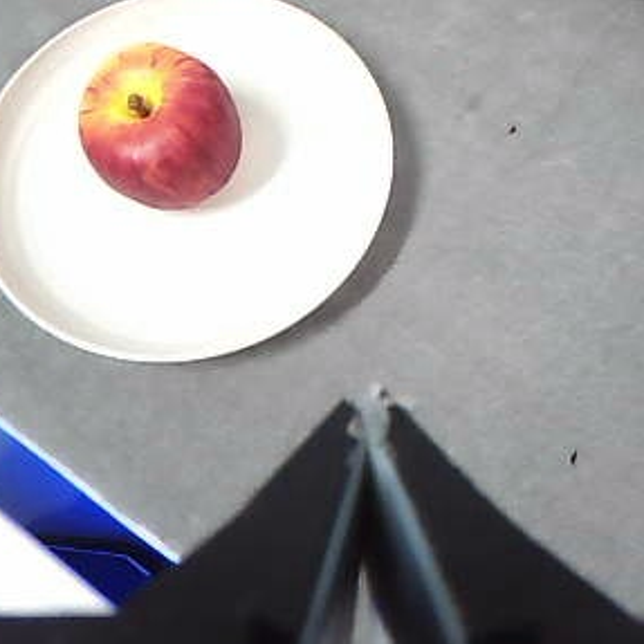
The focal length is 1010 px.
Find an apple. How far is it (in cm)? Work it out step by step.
Position in the image: (160, 124)
Endpoints: (86, 89), (234, 163)
Size in the image = sqrt((234 - 86)^2 + (163 - 89)^2) = 165 px
Real size: about 7.3 cm
Distance from the camera = focal length * real size / size in the image = 1010 * 7.3 / 165 = 44.7 cm
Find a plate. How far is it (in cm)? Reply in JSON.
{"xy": [129, 281], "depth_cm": 46.9}
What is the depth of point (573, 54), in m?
0.524
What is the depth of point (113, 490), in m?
0.435
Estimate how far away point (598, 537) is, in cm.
42.3
